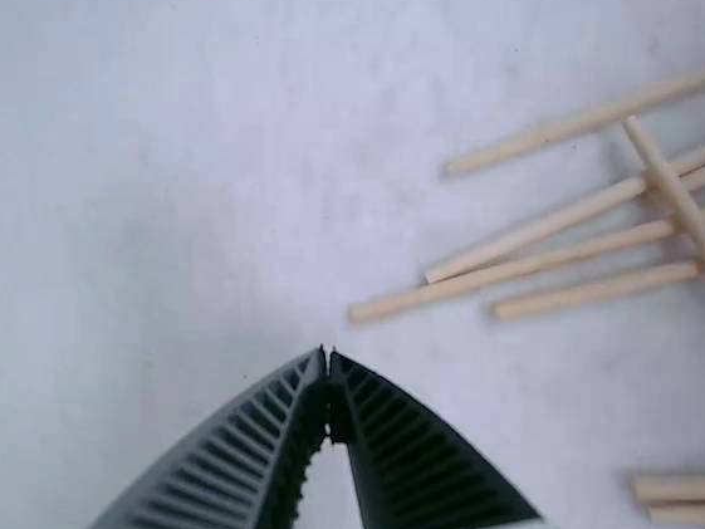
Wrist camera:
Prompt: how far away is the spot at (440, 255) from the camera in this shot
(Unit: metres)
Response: approx. 0.174 metres

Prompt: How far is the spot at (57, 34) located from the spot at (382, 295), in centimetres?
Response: approx. 18.5 centimetres

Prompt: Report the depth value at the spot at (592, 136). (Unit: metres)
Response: approx. 0.168 metres

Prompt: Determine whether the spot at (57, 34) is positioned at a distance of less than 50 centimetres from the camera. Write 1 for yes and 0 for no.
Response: 1

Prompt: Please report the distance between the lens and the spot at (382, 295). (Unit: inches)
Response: approx. 7.0 inches

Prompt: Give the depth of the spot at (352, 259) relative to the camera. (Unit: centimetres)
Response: approx. 18.2 centimetres

